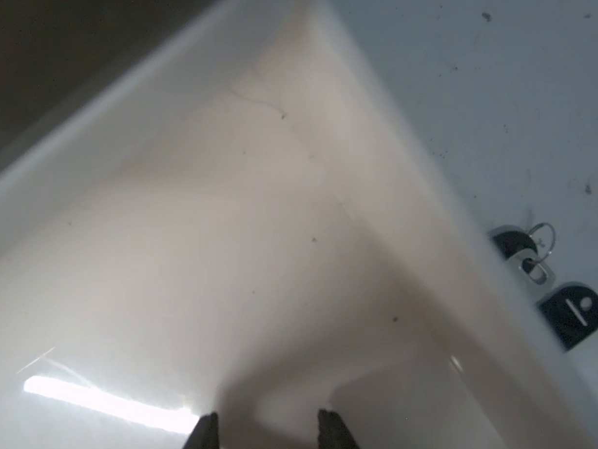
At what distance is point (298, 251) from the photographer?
0.324 feet

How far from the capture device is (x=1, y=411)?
0.082 meters

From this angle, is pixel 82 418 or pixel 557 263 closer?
pixel 82 418

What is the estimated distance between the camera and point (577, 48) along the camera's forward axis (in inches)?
6.92

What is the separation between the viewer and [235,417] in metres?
0.094

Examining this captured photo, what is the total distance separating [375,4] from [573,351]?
185mm

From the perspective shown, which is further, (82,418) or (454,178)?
(454,178)

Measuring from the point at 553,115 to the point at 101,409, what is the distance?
0.220 meters

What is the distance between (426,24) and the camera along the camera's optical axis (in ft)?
0.581

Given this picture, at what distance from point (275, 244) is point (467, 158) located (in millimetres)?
123

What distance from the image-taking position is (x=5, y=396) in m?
0.082

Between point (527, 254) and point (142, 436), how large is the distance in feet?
0.588

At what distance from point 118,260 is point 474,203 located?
0.531 ft

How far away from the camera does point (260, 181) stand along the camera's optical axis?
0.321 ft

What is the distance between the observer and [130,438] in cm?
9.3

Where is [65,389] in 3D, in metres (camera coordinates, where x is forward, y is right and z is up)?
(0.085, -0.067, -0.044)

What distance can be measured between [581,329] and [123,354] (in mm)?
199

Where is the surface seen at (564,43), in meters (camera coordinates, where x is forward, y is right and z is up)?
(0.176, 0.124, 0.080)

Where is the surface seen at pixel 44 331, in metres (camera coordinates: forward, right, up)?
(0.084, -0.073, -0.028)

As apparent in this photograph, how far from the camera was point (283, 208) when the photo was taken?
9.8cm

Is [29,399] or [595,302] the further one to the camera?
[595,302]
